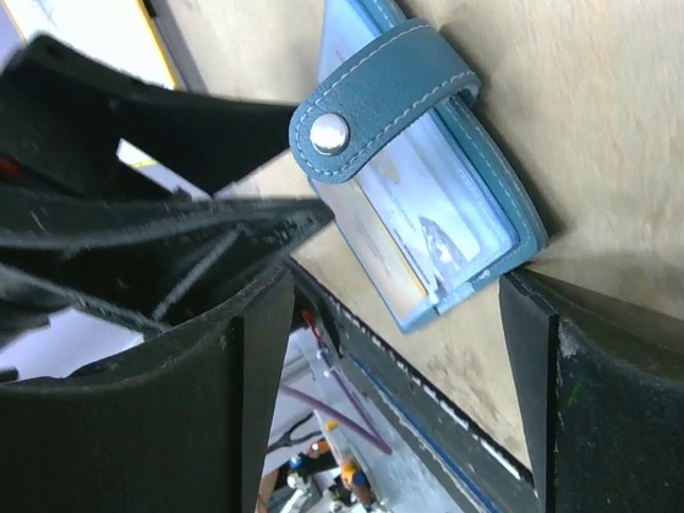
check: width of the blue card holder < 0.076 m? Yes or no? yes
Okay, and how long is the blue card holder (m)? roughly 0.099 m
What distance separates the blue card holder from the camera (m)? roughly 0.108 m
